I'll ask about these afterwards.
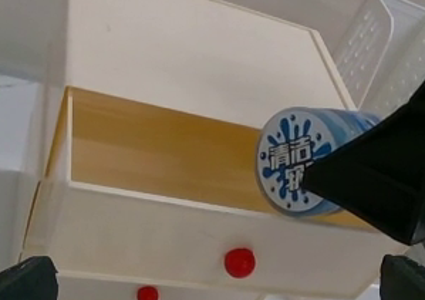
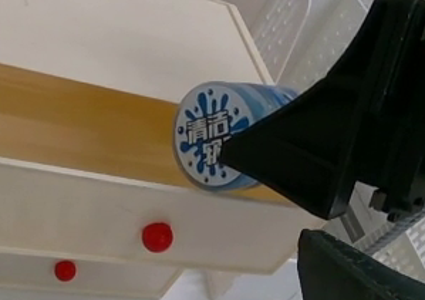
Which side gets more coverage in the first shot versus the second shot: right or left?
left

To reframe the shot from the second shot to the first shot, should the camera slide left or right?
left

